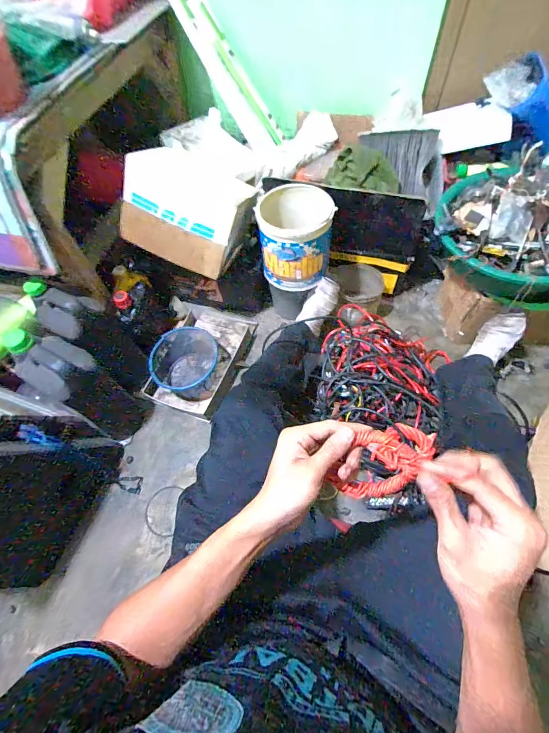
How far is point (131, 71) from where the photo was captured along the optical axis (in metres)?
0.836

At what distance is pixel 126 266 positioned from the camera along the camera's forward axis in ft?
3.061

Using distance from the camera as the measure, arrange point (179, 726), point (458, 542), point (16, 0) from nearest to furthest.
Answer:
point (179, 726) < point (458, 542) < point (16, 0)

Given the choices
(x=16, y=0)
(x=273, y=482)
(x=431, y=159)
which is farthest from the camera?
(x=431, y=159)

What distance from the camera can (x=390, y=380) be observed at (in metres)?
0.835

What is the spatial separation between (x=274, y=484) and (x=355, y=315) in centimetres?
75.1

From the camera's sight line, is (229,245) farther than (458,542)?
Yes

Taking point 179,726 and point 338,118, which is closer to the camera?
point 179,726

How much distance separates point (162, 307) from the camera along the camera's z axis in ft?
3.437

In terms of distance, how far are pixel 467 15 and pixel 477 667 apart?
1.245m

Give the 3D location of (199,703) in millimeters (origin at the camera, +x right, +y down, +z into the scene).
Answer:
(-54, 242, 250)

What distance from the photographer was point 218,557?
343mm

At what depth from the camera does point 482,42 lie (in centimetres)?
86.3

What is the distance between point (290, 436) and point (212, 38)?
41.55 inches

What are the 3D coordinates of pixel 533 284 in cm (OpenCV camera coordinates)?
(51.7, -16.3, 69.4)

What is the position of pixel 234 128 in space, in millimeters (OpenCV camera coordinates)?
(-124, -729, 1063)

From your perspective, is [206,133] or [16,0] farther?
[206,133]

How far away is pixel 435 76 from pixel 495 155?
0.283 meters

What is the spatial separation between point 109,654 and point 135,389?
2.238ft

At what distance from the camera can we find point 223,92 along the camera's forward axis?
3.118 feet

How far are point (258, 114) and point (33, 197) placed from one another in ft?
2.209

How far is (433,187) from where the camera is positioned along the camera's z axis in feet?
3.084

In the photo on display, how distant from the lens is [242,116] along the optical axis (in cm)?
99.2
